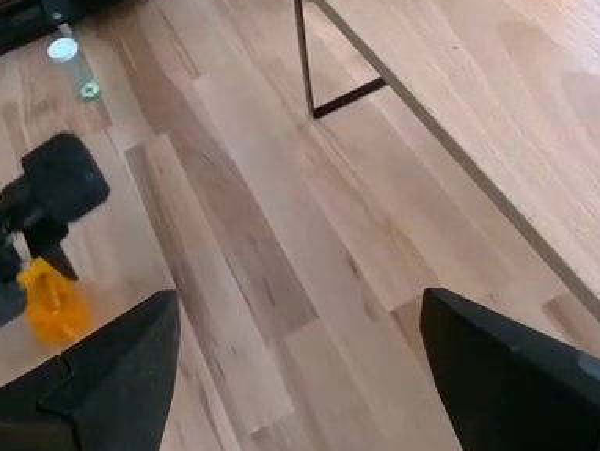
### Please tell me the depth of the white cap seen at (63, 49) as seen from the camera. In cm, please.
47.1 cm, roughly.

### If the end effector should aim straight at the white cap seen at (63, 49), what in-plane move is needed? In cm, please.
19.4 cm to the left and 4.0 cm up.

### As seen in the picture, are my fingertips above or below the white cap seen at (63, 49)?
In the picture, the fingertips are below the white cap seen at (63, 49).

